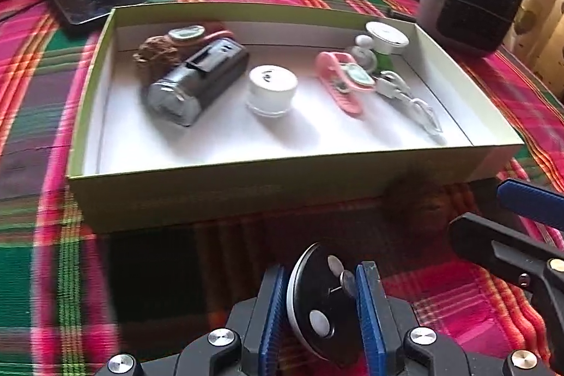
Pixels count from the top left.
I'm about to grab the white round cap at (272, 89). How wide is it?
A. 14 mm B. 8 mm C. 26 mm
C
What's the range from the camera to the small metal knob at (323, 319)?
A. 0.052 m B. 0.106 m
B
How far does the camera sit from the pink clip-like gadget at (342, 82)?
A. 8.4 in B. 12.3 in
A
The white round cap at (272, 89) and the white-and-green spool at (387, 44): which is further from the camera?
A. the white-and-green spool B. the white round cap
A
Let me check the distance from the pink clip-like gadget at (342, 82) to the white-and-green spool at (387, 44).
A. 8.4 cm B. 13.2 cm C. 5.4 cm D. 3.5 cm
C
